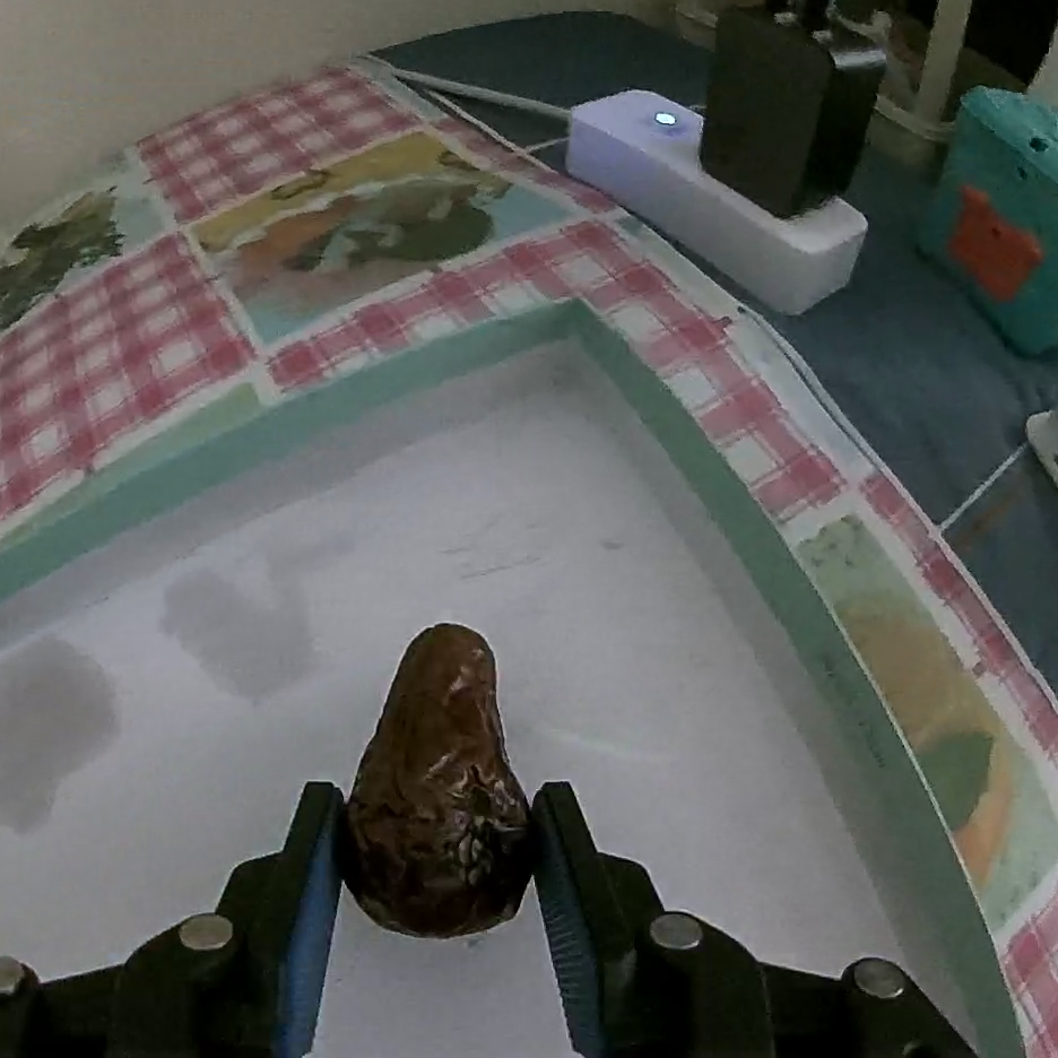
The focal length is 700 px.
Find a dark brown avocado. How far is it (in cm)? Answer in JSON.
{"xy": [436, 805], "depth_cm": 10.6}
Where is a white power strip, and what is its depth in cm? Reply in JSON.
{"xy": [722, 224], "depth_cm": 18.9}
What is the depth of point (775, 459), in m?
0.172
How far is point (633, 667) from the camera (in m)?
0.152
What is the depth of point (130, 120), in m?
0.288
